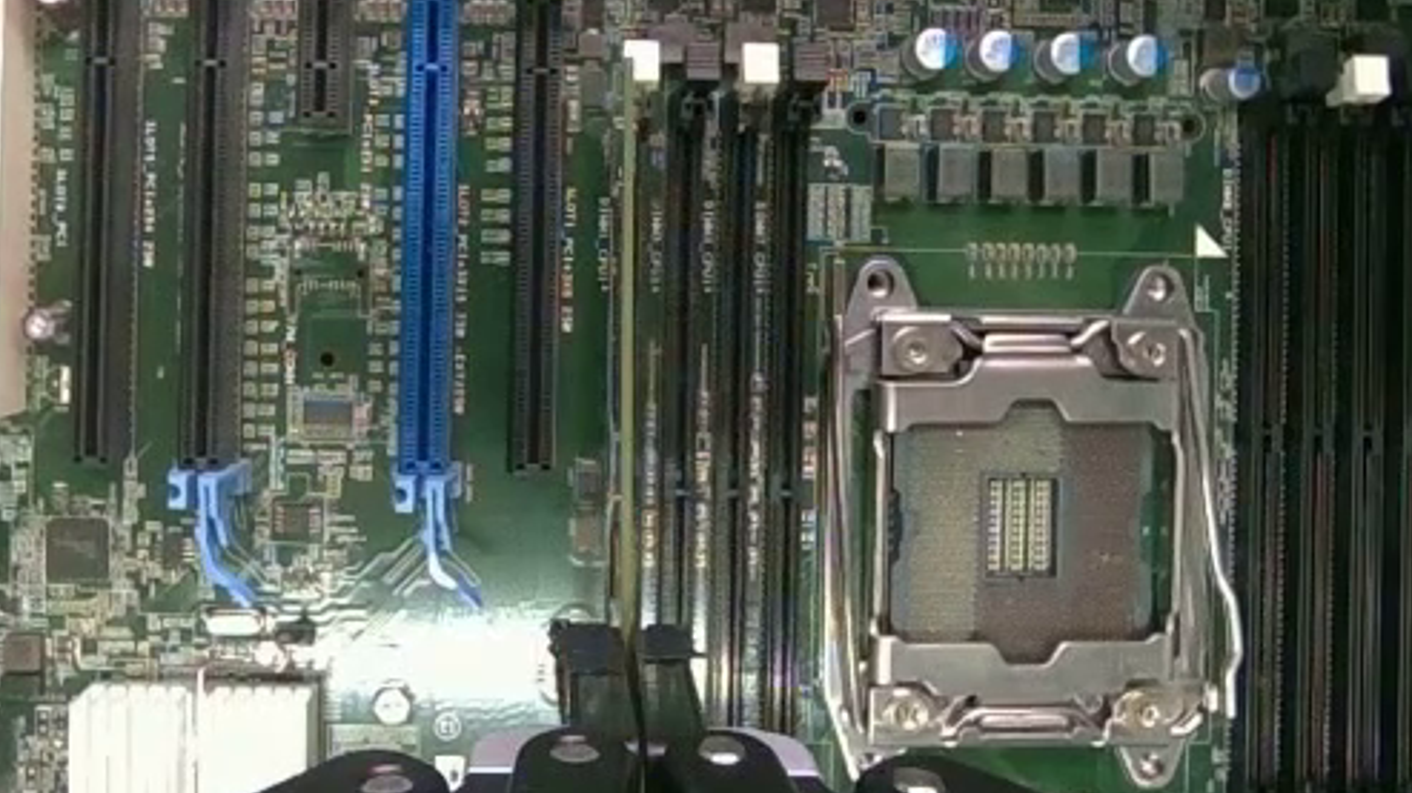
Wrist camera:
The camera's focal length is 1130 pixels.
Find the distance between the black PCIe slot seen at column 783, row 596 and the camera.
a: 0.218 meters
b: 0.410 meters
a
